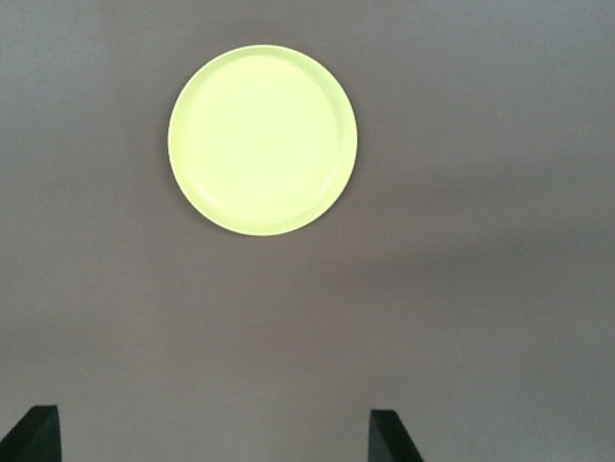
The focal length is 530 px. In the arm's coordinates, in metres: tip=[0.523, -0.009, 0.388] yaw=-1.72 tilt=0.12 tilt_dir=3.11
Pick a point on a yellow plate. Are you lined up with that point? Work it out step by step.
Yellow plate: pixel (262, 140)
Spot straight below the gripper: (234, 203)
Error right in the picture ≈ 0.029 m
Error up in the picture ≈ 0.063 m
Picture right, in the arm's axes = (cos(yaw), sin(yaw)) = (cos(-1.72), sin(-1.72)) = (-0.149, -0.989)
Picture up, in the arm's axes = (-sin(yaw), cos(yaw)) = (0.989, -0.149)
Move = error right · picture right + error up · picture up = 0.029 · (-0.149, -0.989) + 0.063 · (0.989, -0.149) = (0.058, -0.038) m
New position = tip + move = (0.523, -0.009) + (0.058, -0.038) = (0.581, -0.047) m
Distance to move = √(0.058² + (-0.038)²) = 0.069 m
Lined up (within 0.02 m)? 0.069 ≥ 0.02, so no
